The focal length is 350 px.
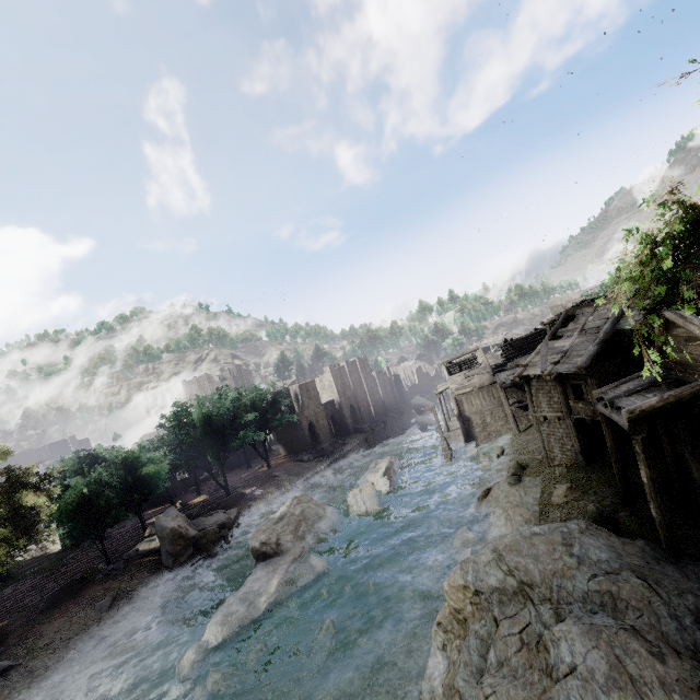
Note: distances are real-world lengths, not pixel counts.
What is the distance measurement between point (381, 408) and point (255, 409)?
103 feet

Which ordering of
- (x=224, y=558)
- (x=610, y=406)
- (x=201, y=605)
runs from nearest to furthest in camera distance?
(x=610, y=406) < (x=201, y=605) < (x=224, y=558)

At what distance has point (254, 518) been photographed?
3406cm

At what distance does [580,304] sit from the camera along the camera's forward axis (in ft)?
83.7

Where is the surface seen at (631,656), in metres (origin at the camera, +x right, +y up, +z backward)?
(6.06, -6.60, -7.53)

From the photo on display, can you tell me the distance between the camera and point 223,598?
21062mm

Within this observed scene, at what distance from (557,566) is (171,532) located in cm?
2634

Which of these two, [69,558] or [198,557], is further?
[69,558]

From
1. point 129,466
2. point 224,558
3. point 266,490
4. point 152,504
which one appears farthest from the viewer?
point 152,504

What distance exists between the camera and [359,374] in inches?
2707

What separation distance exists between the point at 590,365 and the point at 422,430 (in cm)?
3861

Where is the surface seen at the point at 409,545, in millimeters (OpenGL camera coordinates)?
(3800, -12446, -22312)

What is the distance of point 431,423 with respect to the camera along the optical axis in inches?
2307

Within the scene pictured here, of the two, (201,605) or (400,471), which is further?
(400,471)

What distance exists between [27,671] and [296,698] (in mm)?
15266

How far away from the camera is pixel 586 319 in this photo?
72.3 feet

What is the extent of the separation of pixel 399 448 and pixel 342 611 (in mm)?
31109

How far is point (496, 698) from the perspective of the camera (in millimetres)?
8188

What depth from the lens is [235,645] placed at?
58.6 feet

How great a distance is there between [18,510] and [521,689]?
27612mm

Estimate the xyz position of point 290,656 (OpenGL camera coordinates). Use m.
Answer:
(-2.75, -14.16, -16.16)

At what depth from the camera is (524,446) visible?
99.8 ft

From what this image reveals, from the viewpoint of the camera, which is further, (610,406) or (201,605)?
(201,605)
